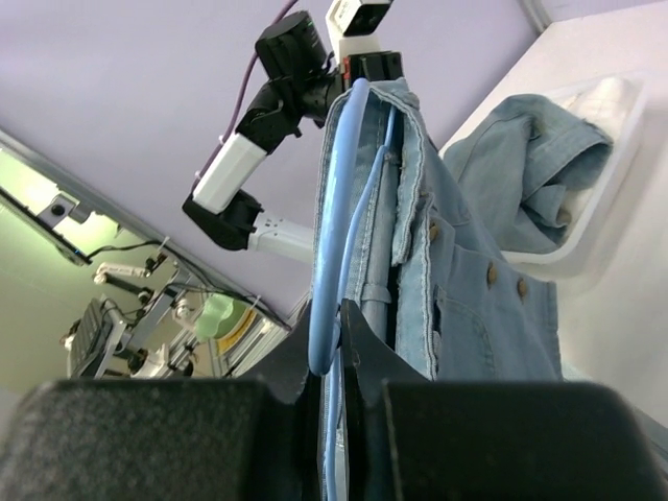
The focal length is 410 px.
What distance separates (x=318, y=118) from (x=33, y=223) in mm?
540

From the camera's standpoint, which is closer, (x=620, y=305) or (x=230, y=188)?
(x=620, y=305)

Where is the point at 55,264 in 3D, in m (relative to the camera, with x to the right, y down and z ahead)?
(-1.413, 0.048, 2.023)

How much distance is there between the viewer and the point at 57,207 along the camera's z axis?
79.0cm

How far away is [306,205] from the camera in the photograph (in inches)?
40.00

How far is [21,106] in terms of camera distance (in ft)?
2.41

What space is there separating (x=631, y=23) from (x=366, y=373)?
1.07 meters

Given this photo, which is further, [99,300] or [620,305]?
[99,300]

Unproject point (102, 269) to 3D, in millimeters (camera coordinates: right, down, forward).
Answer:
(-991, 63, 1708)

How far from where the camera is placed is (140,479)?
1.15 inches

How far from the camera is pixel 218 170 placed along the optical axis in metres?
0.60

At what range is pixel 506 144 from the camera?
22.95 inches

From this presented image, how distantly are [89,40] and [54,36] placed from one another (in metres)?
0.05

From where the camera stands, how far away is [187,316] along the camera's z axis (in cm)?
137.3

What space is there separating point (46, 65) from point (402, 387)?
0.94m

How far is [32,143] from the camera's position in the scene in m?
0.76

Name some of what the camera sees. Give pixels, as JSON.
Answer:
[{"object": "clear tray", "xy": [624, 146]}, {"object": "hanger", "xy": [336, 188]}]

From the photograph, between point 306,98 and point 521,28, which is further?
point 521,28
